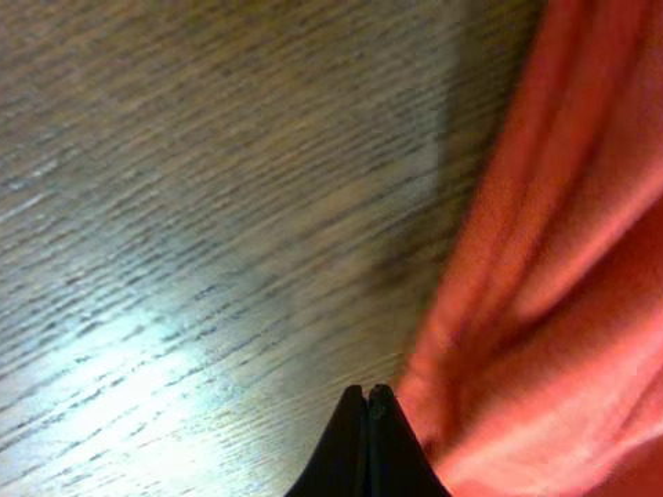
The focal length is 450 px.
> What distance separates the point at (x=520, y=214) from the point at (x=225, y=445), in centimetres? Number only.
9.9
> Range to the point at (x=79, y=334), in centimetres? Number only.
9.9
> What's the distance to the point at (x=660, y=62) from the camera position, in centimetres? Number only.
7.8
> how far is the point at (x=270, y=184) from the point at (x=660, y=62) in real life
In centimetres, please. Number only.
7.7
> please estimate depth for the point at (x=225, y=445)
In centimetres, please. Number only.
12.7
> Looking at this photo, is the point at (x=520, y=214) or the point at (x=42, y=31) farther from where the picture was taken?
point at (x=520, y=214)
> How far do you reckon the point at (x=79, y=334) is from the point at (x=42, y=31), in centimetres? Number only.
5.9
